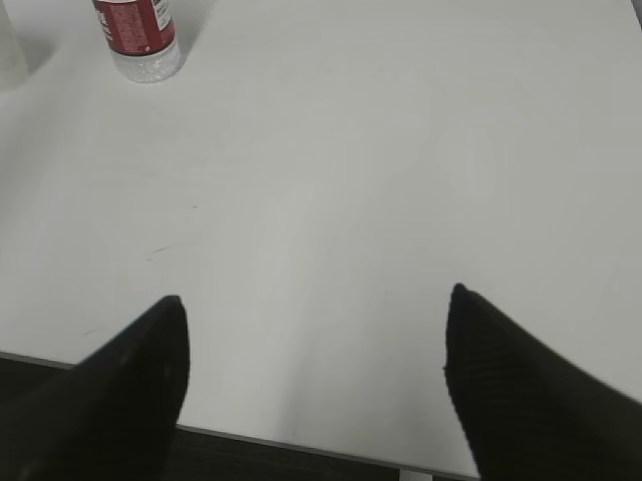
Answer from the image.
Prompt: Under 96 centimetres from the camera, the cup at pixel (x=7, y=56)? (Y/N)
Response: Y

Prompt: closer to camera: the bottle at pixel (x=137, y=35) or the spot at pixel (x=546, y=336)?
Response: The spot at pixel (x=546, y=336) sits closer.

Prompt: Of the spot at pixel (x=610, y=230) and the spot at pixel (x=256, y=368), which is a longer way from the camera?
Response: I'd go with the spot at pixel (x=610, y=230).

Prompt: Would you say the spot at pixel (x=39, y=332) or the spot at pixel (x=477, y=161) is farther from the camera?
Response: The spot at pixel (x=477, y=161) is further away.

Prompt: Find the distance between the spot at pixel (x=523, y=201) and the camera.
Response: It's about 42.4 centimetres away.

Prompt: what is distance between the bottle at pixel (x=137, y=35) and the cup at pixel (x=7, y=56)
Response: Looks like 12.7 centimetres.

